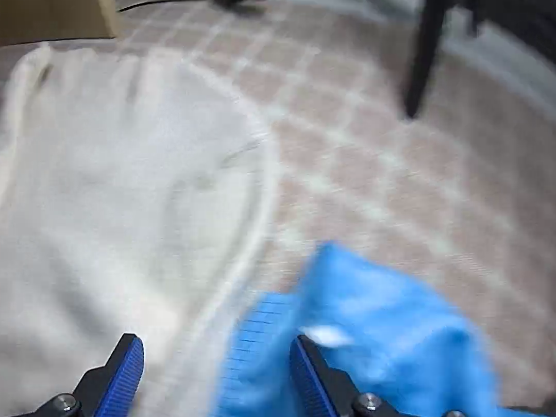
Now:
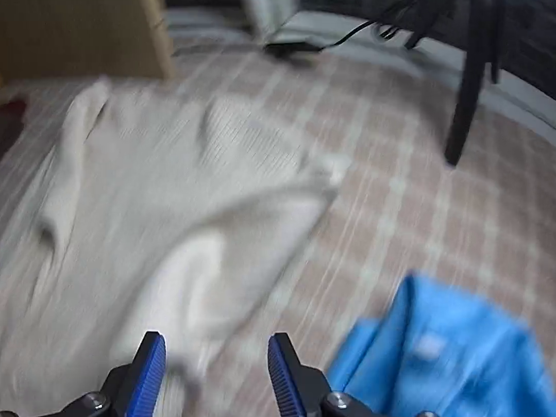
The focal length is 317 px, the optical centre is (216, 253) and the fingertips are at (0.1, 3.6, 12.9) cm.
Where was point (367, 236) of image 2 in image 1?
[299, 199]
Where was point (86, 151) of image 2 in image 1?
[26, 114]
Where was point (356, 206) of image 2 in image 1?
[288, 163]
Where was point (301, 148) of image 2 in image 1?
[228, 100]
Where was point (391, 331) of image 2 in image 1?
[291, 313]
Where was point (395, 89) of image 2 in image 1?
[351, 36]
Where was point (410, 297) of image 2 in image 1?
[320, 274]
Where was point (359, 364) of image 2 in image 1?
[252, 347]
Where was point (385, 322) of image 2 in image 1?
[293, 301]
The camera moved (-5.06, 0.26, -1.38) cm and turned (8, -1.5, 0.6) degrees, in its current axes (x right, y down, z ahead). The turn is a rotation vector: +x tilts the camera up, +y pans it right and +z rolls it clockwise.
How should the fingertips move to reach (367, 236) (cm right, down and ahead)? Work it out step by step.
Match in image 1: (299, 199)
Lens distortion: too large to triangulate
Estimated depth: about 18.6 cm
Right of the camera: about 9.6 cm
Down from the camera: about -1.0 cm
Offset = (right, down, depth) - fingertips = (9.6, -1.0, 18.6) - (0.1, 3.6, 12.9) = (9.5, -4.6, 5.7) cm
Between the fingers? no
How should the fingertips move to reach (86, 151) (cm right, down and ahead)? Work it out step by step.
Match in image 1: (26, 114)
Lens distortion: too large to triangulate
Estimated depth: about 29.6 cm
Right of the camera: about -13.5 cm
Down from the camera: about -10.6 cm
Offset = (right, down, depth) - fingertips = (-13.5, -10.6, 29.6) - (0.1, 3.6, 12.9) = (-13.6, -14.2, 16.7) cm
Between the fingers? no
